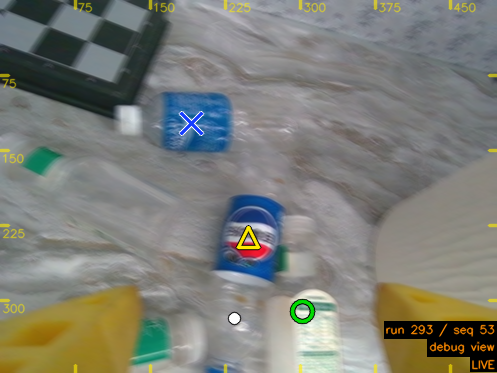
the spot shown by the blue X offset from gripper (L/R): 66 millimetres left
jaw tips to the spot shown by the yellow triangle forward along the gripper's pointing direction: 165 millimetres
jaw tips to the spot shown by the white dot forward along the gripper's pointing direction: 127 millimetres
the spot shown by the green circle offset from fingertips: 41 millimetres right, then 142 millimetres down, then 126 millimetres forward
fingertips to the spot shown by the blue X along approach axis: 237 millimetres
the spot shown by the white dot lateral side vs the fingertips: Left
